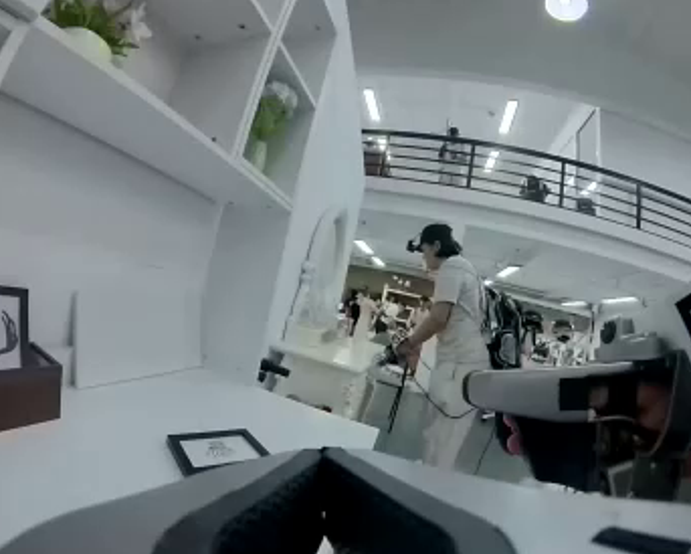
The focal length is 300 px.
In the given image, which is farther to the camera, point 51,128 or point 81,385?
point 81,385

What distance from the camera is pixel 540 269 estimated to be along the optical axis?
15.722ft

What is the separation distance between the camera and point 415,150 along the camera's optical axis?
4600 millimetres

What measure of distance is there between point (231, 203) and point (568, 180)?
5053 millimetres

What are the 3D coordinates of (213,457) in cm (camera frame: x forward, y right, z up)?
(41.9, -21.1, -29.5)

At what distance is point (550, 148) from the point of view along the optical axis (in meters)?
4.530

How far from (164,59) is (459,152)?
15.355 ft

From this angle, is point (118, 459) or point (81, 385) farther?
point (81, 385)

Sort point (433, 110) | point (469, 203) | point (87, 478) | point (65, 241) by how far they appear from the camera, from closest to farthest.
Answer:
point (87, 478)
point (65, 241)
point (469, 203)
point (433, 110)

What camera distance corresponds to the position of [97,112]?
0.362 meters

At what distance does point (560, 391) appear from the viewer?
5.83 inches

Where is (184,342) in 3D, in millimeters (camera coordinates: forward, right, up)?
(779, -453, -184)

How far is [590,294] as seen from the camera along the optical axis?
471.9 cm

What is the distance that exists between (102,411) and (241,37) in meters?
0.830

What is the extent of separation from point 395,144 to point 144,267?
4632 millimetres

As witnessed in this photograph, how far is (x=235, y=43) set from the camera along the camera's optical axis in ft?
1.894

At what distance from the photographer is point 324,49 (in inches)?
33.67

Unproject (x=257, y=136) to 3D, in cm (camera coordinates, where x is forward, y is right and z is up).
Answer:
(75.1, -22.6, 37.5)

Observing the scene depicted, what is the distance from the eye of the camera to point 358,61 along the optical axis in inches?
160.60

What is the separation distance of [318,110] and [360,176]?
1.560m

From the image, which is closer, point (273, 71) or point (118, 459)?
point (118, 459)

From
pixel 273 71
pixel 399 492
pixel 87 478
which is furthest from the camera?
pixel 273 71

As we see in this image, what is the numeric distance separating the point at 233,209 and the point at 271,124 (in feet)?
0.924
